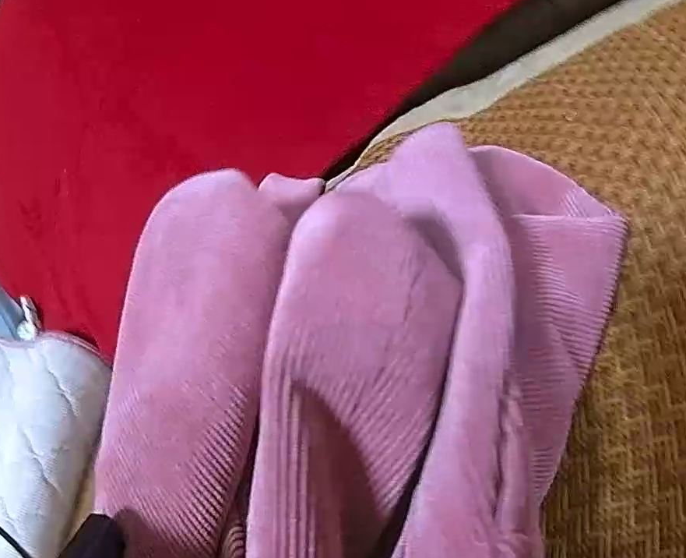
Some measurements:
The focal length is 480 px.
| the spot at pixel x=135, y=150 depth from viewpoint | 46.3 centimeters |
| the spot at pixel x=670, y=539 depth from viewpoint | 10.4 centimeters |
| the spot at pixel x=55, y=313 depth from viewpoint | 71.2 centimeters |
| the spot at pixel x=578, y=96 depth from viewpoint | 21.9 centimeters |
| the spot at pixel x=29, y=541 depth from viewpoint | 45.2 centimeters |
| the spot at pixel x=247, y=118 depth from viewpoint | 38.4 centimeters |
| depth reading for the spot at pixel x=98, y=186 | 51.6 centimeters |
